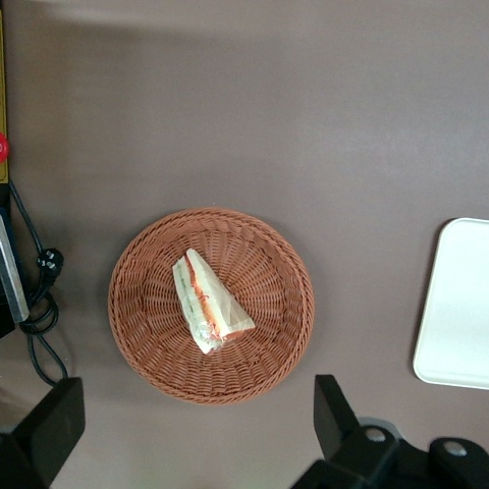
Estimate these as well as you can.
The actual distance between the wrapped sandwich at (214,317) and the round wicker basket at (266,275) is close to 5 in.
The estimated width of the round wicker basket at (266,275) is 11 in.
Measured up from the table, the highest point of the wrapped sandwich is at 5 in.
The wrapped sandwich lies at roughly 20 in from the camera.
